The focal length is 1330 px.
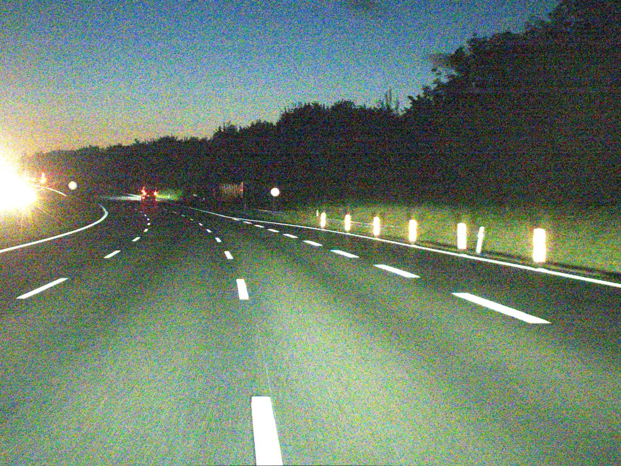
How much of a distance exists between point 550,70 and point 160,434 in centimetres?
5337

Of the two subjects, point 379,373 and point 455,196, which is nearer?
point 379,373

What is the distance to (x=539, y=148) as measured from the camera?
56.1 m

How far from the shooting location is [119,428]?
30.7 ft

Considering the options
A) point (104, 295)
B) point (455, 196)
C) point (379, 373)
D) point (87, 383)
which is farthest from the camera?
point (455, 196)

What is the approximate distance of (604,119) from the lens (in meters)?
44.7

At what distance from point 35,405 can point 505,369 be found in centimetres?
489

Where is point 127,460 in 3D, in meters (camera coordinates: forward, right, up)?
(8.09, -1.12, -1.38)

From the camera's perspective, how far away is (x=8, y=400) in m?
10.6

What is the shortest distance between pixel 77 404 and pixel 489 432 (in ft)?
10.7

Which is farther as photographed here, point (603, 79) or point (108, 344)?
point (603, 79)

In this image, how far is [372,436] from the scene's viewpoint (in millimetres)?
9085

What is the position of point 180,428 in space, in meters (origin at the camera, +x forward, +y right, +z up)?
(9.29, -0.91, -1.36)

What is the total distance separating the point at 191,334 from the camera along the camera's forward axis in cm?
1611

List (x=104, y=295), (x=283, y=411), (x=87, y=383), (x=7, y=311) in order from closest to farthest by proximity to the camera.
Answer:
1. (x=283, y=411)
2. (x=87, y=383)
3. (x=7, y=311)
4. (x=104, y=295)

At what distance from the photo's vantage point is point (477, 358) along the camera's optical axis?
13.7 meters

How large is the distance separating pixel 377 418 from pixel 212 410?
1285 mm

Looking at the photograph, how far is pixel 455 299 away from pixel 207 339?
8.21 meters

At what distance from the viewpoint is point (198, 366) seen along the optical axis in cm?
1316

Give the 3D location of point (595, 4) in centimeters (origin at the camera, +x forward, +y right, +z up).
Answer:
(6234, 1334, 1058)

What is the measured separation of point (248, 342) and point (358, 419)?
216 inches

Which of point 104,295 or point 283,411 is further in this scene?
point 104,295

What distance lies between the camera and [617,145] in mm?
43505
